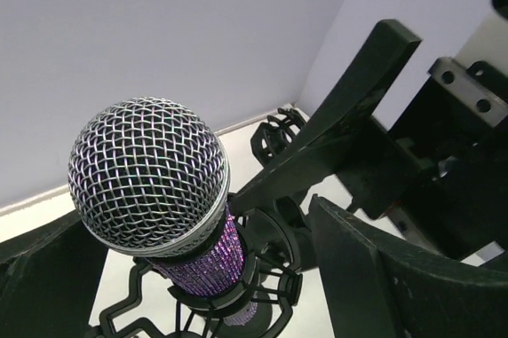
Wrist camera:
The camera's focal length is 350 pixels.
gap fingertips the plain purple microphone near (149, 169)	6 centimetres
